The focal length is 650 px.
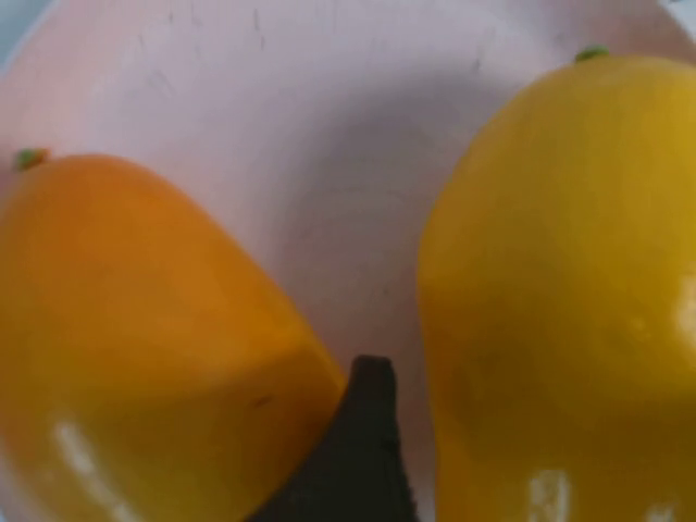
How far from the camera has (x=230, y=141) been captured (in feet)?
0.527

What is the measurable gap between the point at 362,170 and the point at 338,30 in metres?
0.033

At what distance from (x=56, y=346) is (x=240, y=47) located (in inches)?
3.39

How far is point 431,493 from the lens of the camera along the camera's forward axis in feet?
0.536

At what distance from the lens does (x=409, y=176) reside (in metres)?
0.161

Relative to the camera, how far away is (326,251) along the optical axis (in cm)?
16.3

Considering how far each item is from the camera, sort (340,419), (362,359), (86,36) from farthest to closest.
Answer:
(86,36), (362,359), (340,419)

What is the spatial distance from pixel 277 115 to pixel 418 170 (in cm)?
3.7

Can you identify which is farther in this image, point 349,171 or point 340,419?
point 349,171

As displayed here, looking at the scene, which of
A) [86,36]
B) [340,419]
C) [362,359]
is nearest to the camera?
[340,419]

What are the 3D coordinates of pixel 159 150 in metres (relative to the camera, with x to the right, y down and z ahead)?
(-0.045, -0.029, 0.161)

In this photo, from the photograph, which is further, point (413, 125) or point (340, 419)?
point (413, 125)

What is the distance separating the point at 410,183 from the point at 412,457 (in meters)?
0.068

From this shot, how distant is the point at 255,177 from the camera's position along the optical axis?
0.161 metres

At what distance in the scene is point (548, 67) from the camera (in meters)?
0.154

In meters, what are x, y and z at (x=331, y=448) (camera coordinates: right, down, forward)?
(-0.002, 0.022, 0.081)

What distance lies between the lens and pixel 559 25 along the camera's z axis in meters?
0.149

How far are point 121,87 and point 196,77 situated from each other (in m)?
0.018

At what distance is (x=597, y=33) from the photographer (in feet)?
0.478

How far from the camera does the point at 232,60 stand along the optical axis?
0.520 ft

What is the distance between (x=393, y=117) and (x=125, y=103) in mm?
64

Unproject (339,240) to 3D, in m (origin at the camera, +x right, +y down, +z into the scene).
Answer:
(-0.001, -0.007, 0.162)
